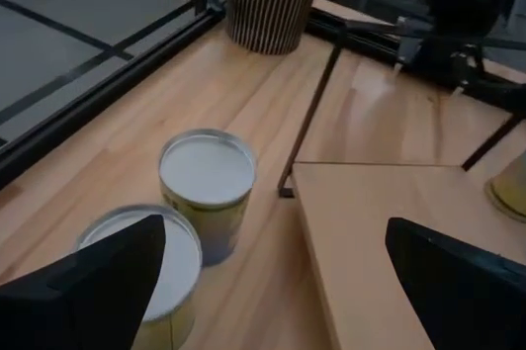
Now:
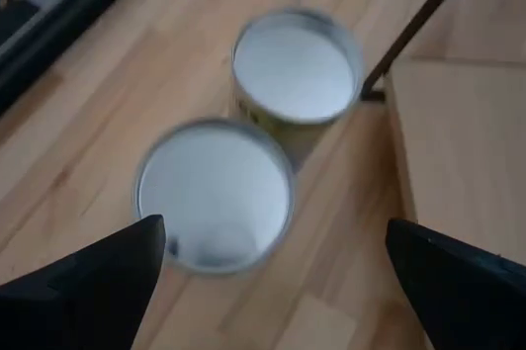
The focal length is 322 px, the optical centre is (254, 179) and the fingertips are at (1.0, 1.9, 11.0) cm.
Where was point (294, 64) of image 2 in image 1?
[207, 166]
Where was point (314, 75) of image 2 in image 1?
[223, 173]
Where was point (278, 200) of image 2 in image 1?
[193, 264]
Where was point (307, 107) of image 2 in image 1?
[216, 194]
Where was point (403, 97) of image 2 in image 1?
[304, 190]
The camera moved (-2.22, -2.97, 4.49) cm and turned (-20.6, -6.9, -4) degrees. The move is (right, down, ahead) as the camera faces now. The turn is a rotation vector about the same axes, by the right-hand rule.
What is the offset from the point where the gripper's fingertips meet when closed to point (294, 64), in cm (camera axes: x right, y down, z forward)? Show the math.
Same point in image 1: (207, 166)
Lens distortion: small
Without the rotation = (207, 166) rotated by (20.6, 6.9, 4) degrees = (250, 41)
Disparity in x = 250 − 294 = -44 px
Pixels from centre = 250 − 254 = -4 px
Depth = (focal length × move right − pixels from centre × move ahead) ÷ disparity = (322 × (-2.22) − (-4) × 4.49) ÷ (-44) = (-714.84 − (-17.96)) ÷ (-44) = -696.88 ÷ (-44) = 15.8 cm
Right of the camera = (x − centre x) × depth ÷ focal length = (294 − 254) × 15.8 ÷ 322 = 2.0 cm
Down from the camera = (y − centre y) × depth ÷ focal length = (64 − 179) × 15.8 ÷ 322 = -5.6 cm
From the fingertips = (right, down, depth) − fingertips = (2.0, -5.6, 15.8) − (1.0, 1.9, 11.0) = (1.0, -7.5, 4.8) cm
If I closed now, would that point be between the fingertips? no
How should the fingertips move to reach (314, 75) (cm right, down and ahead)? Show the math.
Same point in image 1: (223, 173)
Lens distortion: small
Without the rotation = (223, 173) rotated by (20.6, 6.9, 4) degrees = (266, 50)
Disparity in x = 266 − 314 = -48 px
Pixels from centre = 266 − 254 = 12 px
Depth = (focal length × move right − pixels from centre × move ahead) ÷ disparity = (322 × (-2.22) − 12 × 4.49) ÷ (-48) = (-714.84 − 53.88) ÷ (-48) = -768.72 ÷ (-48) = 16.0 cm
Right of the camera = (x − centre x) × depth ÷ focal length = (314 − 254) × 16.0 ÷ 322 = 3.0 cm
Down from the camera = (y − centre y) × depth ÷ focal length = (75 − 179) × 16.0 ÷ 322 = -5.2 cm
From the fingertips = (right, down, depth) − fingertips = (3.0, -5.2, 16.0) − (1.0, 1.9, 11.0) = (2.0, -7.1, 5.0) cm
If I closed now, would that point be between the fingertips? no
